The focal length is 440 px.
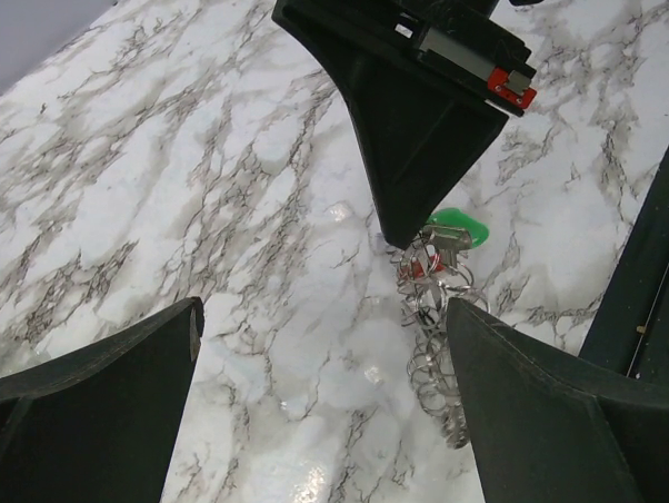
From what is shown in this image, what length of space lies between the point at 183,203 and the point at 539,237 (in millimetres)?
331

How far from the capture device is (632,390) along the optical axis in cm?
7.3

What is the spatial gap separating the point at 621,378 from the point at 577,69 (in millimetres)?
473

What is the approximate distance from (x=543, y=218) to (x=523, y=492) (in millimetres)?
327

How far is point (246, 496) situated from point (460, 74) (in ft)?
0.964

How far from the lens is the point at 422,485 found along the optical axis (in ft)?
0.946

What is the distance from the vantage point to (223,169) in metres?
0.446

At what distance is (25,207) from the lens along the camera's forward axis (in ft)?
1.495

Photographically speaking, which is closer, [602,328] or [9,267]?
[602,328]

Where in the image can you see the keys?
(459, 230)

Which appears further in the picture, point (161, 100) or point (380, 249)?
point (161, 100)

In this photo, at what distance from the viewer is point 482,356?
0.373 feet

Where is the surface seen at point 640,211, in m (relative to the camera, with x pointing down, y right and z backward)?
(-0.034, 0.263, -0.366)

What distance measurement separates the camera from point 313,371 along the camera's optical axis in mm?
335

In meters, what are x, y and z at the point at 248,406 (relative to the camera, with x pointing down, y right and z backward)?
(0.117, -0.065, -0.328)

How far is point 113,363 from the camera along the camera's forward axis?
0.304ft

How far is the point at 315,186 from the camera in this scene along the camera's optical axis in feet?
1.380

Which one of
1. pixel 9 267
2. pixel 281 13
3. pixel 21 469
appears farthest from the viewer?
pixel 9 267
